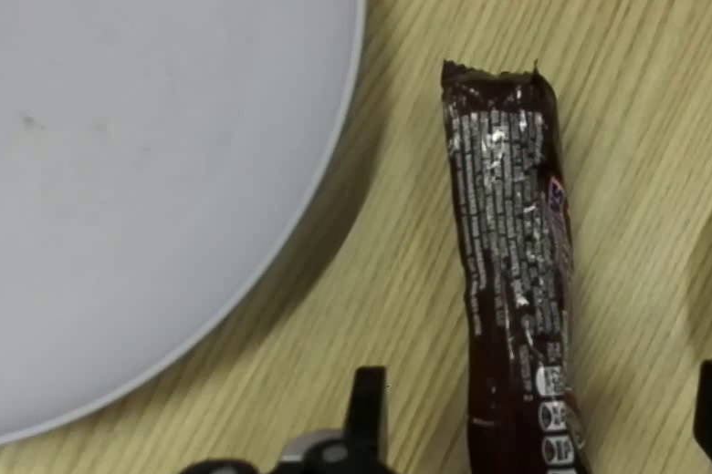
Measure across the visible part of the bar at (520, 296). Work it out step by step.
Physical span ~ 2.6 cm
Endpoints: (465, 302), (567, 292)
Span in the image = sqrt((567 - 465)**2 + (302 - 292)**2) = 102 px
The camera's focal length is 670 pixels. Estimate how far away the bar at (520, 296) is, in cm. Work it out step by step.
Depth = focal length * physical span / span in the image = 670 * 2.6 / 102 = 17.1 cm
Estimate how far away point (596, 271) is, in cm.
19.9
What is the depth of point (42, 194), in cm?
20.1
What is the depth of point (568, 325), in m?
0.171
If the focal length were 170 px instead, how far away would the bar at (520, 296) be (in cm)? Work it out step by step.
Depth = focal length * physical span / span in the image = 170 * 2.6 / 102 = 4.3 cm
